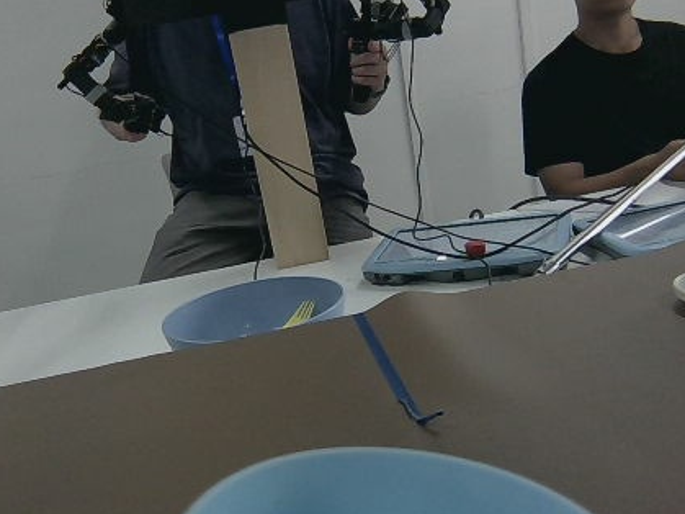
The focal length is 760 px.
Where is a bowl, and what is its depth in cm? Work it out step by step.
Pixel: (250, 308)
Endpoints: (161, 327), (342, 288)
Size in pixels = sqrt((342 - 161)^2 + (327 - 288)^2) = 185 px
True size: about 19.6 cm
Depth = focal length * true size / size in pixels = 760 * 19.6 / 185 = 80.5 cm
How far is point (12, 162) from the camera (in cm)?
241.1
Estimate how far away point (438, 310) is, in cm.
67.7
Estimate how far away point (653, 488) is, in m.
0.385
